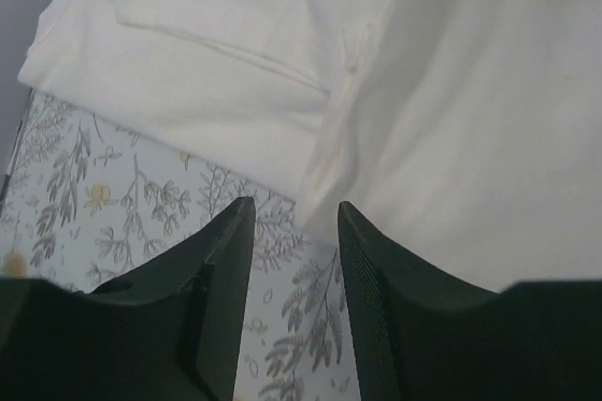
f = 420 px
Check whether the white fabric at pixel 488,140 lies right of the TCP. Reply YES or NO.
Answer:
YES.
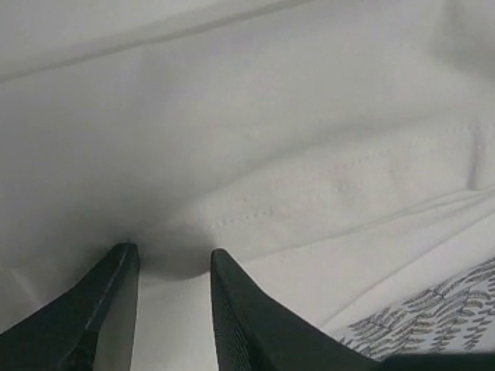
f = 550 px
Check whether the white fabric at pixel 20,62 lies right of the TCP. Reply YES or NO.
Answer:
NO.
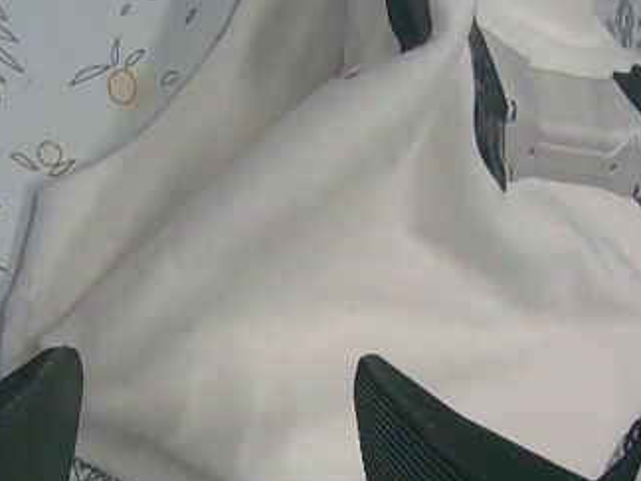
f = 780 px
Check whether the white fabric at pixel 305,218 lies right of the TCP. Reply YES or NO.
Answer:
YES.
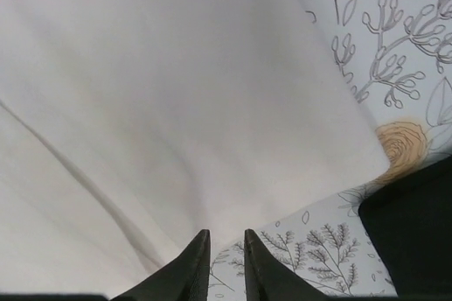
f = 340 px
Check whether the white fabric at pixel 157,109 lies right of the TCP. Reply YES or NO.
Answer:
NO.
